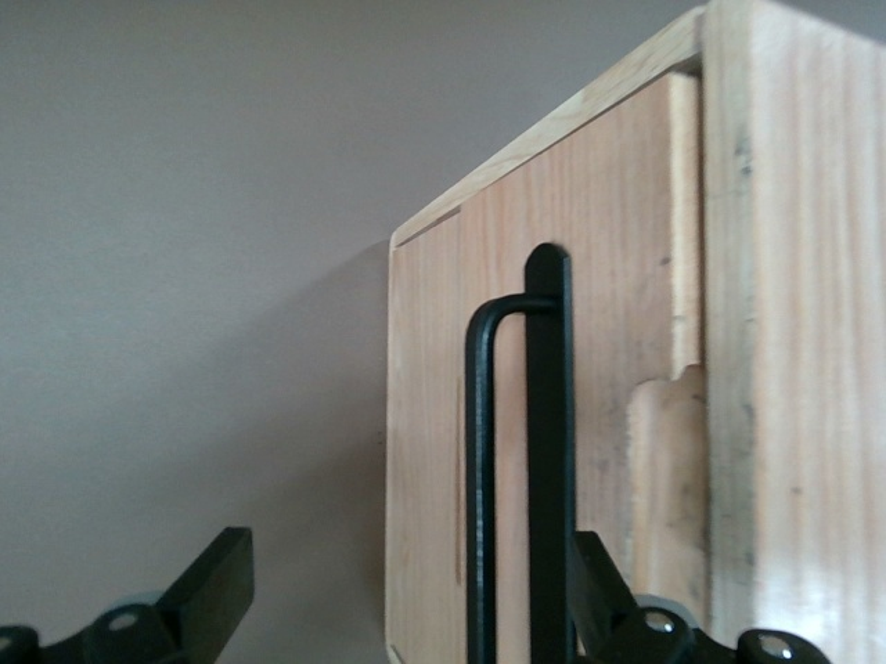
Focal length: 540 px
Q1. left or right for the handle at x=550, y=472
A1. right

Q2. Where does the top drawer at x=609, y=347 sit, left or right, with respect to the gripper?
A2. right

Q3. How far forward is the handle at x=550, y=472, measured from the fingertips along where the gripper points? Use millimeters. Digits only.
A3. 21

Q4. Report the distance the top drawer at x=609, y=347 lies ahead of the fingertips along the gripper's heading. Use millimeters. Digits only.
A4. 7

